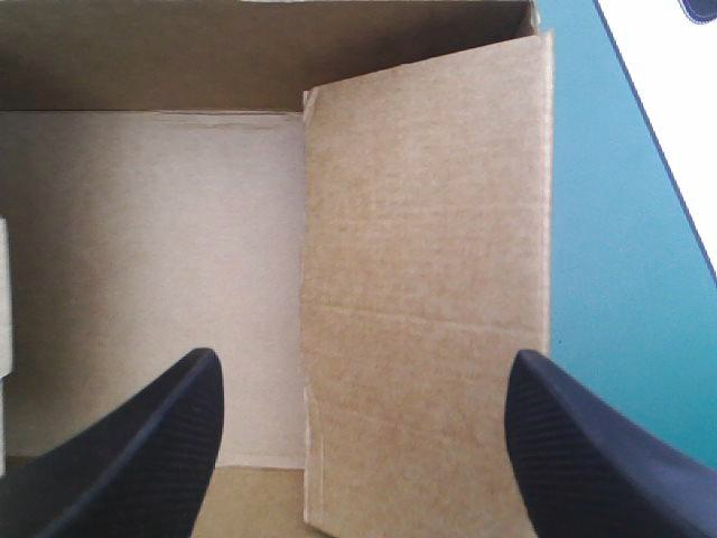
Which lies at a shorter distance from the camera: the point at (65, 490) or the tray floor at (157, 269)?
the point at (65, 490)
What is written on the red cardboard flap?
The flap is plain brown, with no writing visible.
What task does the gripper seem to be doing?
It seems to be opening or closing a flap of a cardboard box.
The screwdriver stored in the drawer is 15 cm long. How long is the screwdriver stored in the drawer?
15 cm
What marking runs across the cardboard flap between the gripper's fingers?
Faint horizontal crease lines
